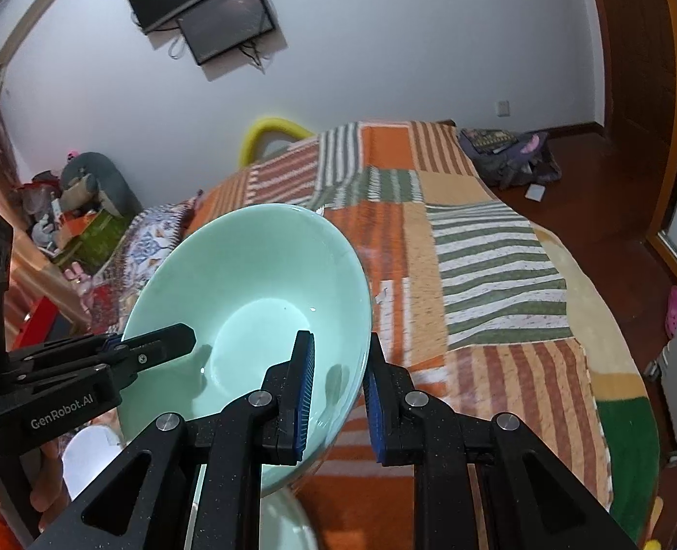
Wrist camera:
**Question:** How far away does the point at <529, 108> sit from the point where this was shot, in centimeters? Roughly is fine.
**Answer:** Around 130 centimeters.

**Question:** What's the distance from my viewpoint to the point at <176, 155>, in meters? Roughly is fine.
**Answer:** Around 1.37 meters.

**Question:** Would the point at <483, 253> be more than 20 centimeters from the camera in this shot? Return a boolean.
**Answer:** True

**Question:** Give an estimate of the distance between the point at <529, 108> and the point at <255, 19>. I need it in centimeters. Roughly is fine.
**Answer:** Around 154 centimeters.

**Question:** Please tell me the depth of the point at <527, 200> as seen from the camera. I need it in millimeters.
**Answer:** Around 1151 millimeters.

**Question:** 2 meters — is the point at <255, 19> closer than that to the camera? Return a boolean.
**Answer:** True

